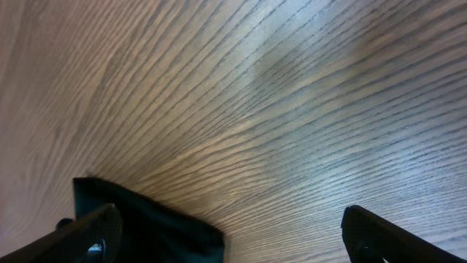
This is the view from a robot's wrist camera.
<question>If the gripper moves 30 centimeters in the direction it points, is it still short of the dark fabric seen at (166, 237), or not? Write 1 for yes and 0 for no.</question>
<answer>0</answer>
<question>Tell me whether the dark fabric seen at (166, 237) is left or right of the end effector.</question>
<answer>left</answer>
